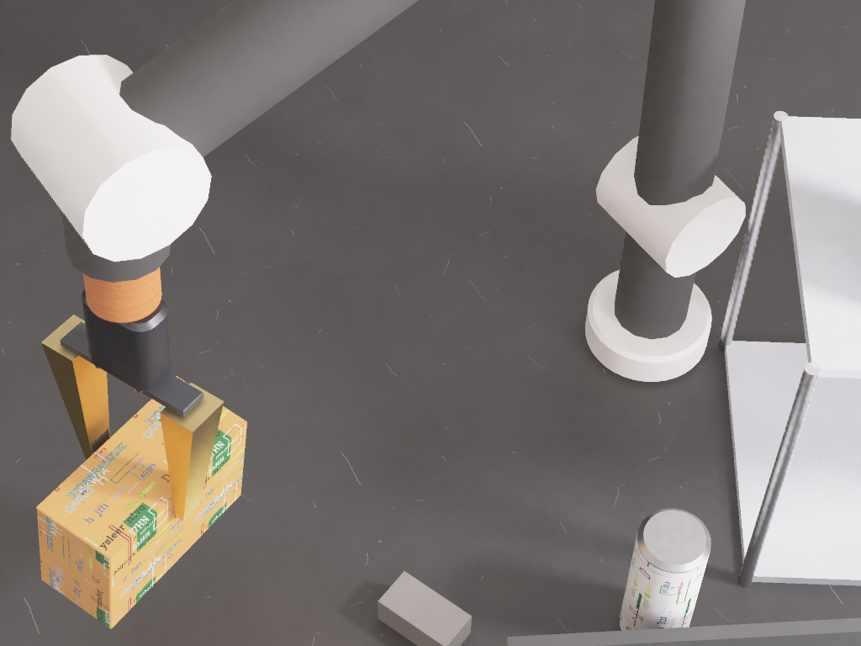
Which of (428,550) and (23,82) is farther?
(23,82)

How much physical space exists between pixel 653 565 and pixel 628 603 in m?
0.08

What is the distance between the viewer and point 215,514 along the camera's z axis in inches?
50.32

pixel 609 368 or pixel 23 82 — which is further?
pixel 23 82

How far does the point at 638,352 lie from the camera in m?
1.48

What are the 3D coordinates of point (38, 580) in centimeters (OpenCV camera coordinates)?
(-30.8, 20.2, 137.4)

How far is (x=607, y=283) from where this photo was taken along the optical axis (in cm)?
152.1

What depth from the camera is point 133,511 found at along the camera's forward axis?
1.18m

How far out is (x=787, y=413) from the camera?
147.2 centimetres

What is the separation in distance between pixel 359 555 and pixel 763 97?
64.2 centimetres

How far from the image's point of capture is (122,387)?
1.49 meters

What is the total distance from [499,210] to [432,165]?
8.4 centimetres

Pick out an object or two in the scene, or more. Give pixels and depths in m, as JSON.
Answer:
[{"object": "can", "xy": [665, 571], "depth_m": 1.241}]

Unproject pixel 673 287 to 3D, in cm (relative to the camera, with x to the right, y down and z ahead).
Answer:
(19.9, -2.9, 143.1)

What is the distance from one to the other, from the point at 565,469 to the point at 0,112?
66.1 cm

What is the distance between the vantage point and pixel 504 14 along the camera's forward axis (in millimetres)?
1778

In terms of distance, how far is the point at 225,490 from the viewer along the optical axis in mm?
1270

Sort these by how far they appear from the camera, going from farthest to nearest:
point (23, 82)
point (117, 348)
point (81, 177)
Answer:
point (23, 82) → point (117, 348) → point (81, 177)
